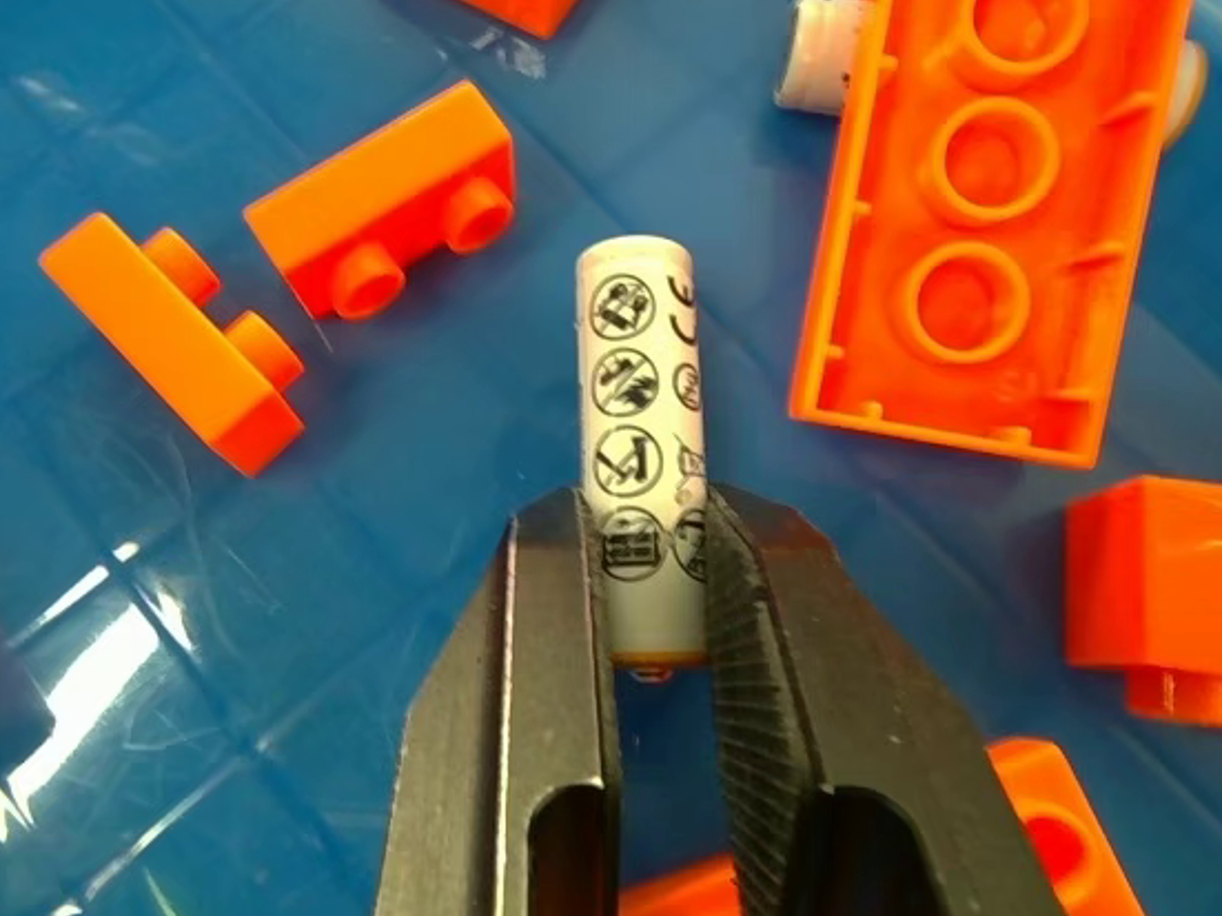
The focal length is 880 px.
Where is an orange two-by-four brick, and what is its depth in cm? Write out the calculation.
Pixel: (1021, 34)
Opposite edges: (839, 136), (1149, 191)
Apparent span = sqrt((1149 - 839)**2 + (191 - 136)**2) = 315 px
Real span ~ 3.6 cm
Distance from the camera = focal length * real span / apparent span = 880 * 3.6 / 315 = 10.1 cm
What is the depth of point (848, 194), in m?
0.102
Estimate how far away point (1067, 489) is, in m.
0.112
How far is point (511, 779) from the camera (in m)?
0.061
